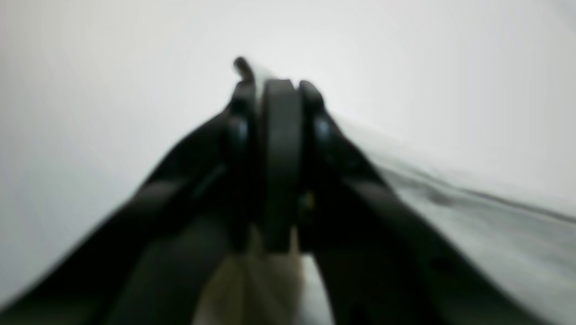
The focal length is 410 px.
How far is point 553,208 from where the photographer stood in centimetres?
21.0

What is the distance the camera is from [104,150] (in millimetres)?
184

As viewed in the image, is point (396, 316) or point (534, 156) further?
point (534, 156)

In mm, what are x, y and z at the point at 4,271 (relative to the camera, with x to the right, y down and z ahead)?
(-116, 44, 164)

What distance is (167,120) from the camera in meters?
0.193

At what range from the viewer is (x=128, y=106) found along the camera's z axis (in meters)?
0.191

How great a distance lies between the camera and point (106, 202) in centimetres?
17.8

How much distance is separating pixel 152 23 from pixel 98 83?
43 millimetres

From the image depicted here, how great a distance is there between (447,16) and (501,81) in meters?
0.048

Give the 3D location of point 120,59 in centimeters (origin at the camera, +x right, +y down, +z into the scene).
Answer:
(-8.4, -5.2, 19.7)

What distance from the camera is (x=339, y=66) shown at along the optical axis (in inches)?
8.56

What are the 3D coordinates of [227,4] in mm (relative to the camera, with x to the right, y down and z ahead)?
(-33, -86, 216)

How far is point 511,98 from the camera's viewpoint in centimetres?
23.2

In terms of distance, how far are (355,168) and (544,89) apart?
202mm

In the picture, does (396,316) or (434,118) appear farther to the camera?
(434,118)

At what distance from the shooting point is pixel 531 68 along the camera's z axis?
240 millimetres

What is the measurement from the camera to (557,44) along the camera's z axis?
0.248 metres

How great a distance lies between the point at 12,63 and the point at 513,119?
0.854ft

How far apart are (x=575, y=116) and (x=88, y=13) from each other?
27.1cm

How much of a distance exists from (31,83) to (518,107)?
0.254 m
